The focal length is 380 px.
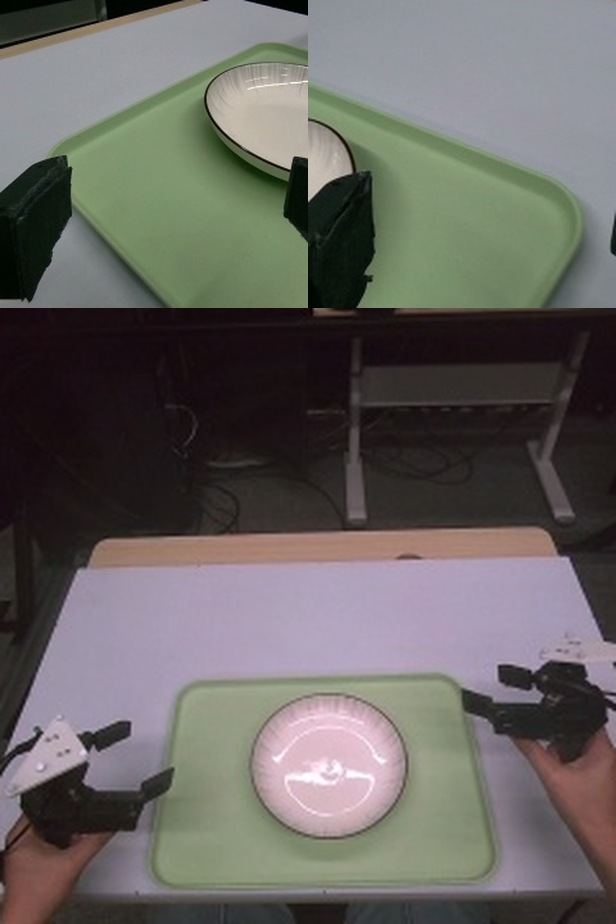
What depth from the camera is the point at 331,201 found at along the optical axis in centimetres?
8.0

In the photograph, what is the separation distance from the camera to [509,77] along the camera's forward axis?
1.013ft

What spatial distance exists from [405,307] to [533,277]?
6.7cm

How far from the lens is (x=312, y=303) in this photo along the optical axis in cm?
6.6

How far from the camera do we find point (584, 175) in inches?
8.90

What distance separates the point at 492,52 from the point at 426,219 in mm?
179

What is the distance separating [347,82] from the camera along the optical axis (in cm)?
35.8

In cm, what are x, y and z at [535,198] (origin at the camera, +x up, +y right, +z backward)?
(-2.6, 4.2, -21.7)

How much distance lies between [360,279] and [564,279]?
13.0 centimetres

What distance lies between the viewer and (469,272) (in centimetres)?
19.6

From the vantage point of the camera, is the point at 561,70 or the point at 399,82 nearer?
the point at 561,70

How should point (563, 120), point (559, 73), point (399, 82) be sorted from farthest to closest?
point (399, 82)
point (559, 73)
point (563, 120)

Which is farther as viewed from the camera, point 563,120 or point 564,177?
point 563,120

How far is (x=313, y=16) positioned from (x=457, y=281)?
42.4 centimetres

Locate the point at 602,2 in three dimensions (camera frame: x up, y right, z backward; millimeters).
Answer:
(140, 131, -355)

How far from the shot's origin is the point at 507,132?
26.5cm

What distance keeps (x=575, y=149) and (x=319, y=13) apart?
40.1 cm

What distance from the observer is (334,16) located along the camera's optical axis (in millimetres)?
472

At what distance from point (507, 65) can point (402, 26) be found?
0.152 m

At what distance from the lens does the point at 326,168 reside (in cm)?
25.4

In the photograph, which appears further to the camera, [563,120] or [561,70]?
[561,70]

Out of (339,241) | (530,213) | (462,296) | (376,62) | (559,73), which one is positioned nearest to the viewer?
(339,241)

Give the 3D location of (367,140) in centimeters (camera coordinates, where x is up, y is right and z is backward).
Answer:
(1.0, -7.2, -28.6)
